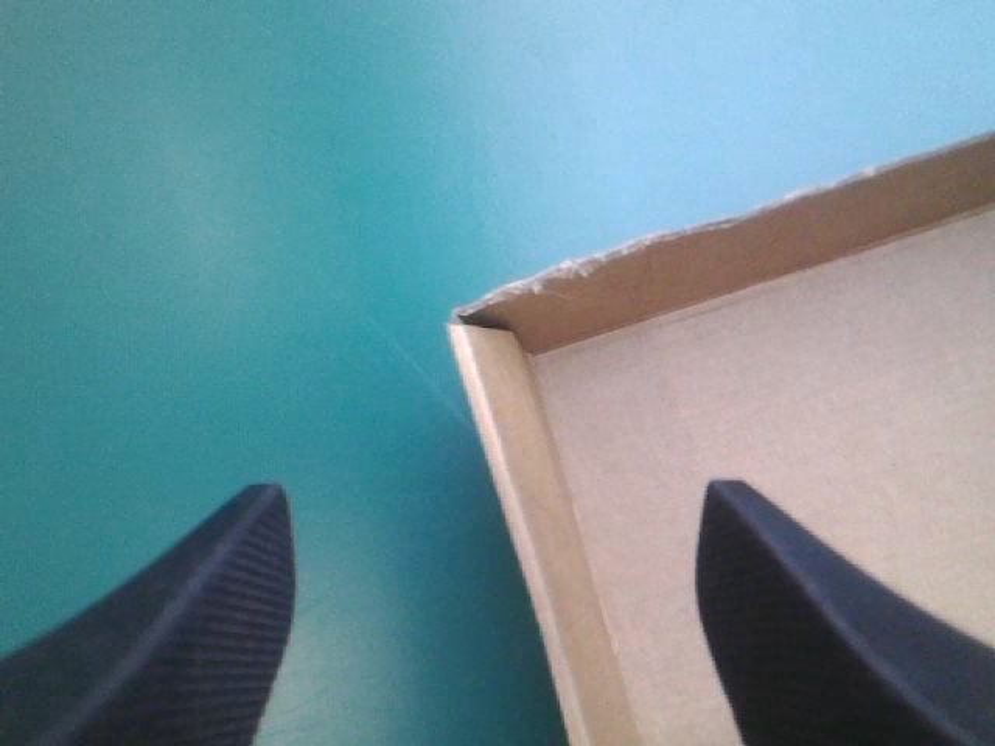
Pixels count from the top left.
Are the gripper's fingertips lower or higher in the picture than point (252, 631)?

higher

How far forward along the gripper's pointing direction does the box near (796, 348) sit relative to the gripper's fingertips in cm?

roughly 16.3 cm

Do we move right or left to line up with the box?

right

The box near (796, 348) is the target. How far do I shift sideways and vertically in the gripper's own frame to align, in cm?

11.2 cm right, 3.4 cm down

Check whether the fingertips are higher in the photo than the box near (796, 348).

no

